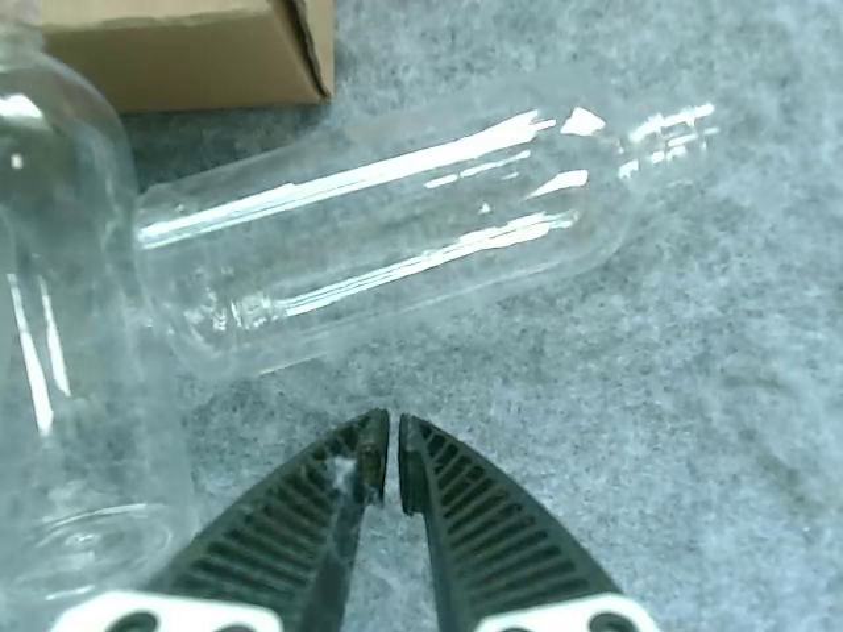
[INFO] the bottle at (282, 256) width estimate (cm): 4.9
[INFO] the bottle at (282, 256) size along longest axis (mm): 140
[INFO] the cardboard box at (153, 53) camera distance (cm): 11.8
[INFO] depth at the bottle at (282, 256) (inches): 5.6
